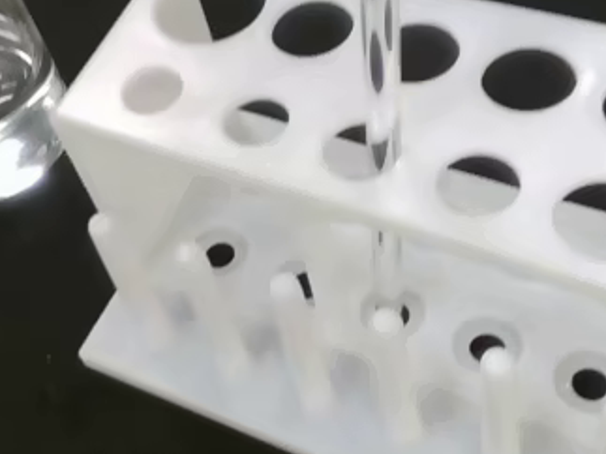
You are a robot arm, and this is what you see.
Prompt: Guess how far the white test tube rack at (128, 162) is from the lens. Answer in m. Tell me briefly.
Response: Depth: 0.301 m.

Prompt: Nearer to camera: the surface at (439, 239), or the surface at (314, 374)? Tell me briefly.
Response: The surface at (439, 239), it seems.

Prompt: How much distance separates the camera from the surface at (220, 342), in m? Tell me briefly.
Response: 0.319 m from the camera.

Prompt: How far is the surface at (207, 147) from where the picture was taken, in m? Tell me briefly.
Response: Roughly 0.278 m.

Prompt: Tell me the distance from the camera to the surface at (454, 134). Answer in m. Tell me briefly.
Response: 0.268 m, roughly.

Prompt: Guess how far the surface at (530, 306) is from the lens. Answer in m. Tell me briefly.
Response: Its depth is about 0.334 m.

Prompt: Let me know the depth of the surface at (344, 36). Answer in m. Tell me briefly.
Response: 0.312 m, roughly.

Prompt: How long would a straight line from the white test tube rack at (128, 162) to the surface at (220, 342) be, in m? Tell me briefly.
Response: That's roughly 0.057 m.

